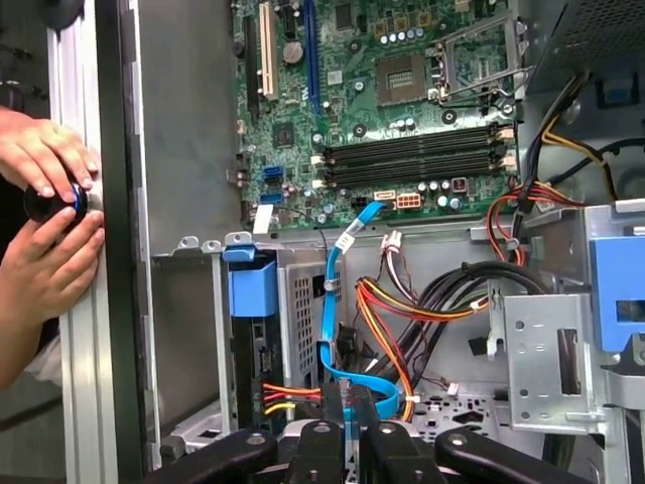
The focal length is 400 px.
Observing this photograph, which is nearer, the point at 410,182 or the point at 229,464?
the point at 229,464

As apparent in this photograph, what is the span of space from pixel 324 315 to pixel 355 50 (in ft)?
0.759

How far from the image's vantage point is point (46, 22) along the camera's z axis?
0.490 m

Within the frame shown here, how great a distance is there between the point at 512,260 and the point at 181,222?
0.253 meters

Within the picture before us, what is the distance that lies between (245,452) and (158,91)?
0.274 m

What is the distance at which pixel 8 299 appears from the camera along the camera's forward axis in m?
0.450

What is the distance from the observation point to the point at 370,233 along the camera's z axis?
1.167 ft

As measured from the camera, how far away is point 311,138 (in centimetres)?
36.2

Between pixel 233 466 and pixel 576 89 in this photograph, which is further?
pixel 576 89

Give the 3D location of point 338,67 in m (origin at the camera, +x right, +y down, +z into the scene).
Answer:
(0.014, -0.161, 0.354)

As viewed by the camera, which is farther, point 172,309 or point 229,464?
point 172,309

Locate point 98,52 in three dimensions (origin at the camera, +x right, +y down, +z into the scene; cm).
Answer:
(-13.5, -11.7, 23.8)

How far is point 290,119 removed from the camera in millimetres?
369

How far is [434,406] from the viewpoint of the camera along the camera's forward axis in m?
0.313

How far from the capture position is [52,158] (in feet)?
1.407

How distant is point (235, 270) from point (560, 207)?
21.7cm

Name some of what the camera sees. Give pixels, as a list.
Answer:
- blue data cable (333, 301)

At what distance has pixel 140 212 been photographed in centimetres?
23.7
